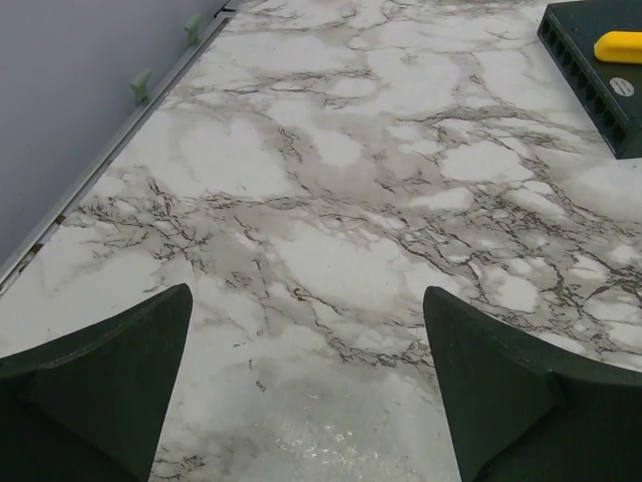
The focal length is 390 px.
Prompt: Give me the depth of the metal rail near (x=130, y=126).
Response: Maybe 341 mm.

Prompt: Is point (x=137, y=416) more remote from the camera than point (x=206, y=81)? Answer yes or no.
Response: No.

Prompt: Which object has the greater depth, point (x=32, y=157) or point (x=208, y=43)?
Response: My answer is point (x=208, y=43).

